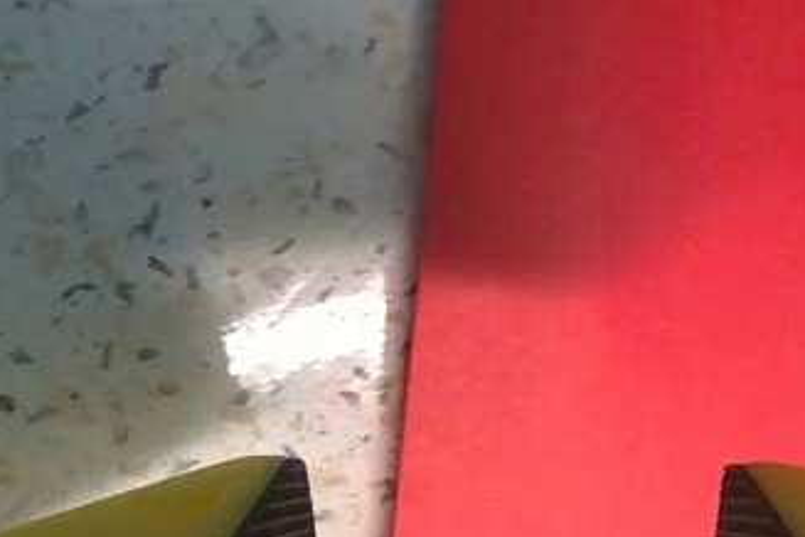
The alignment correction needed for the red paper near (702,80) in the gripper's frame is 23 millimetres right and 26 millimetres up.
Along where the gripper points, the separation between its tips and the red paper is 45 millimetres.
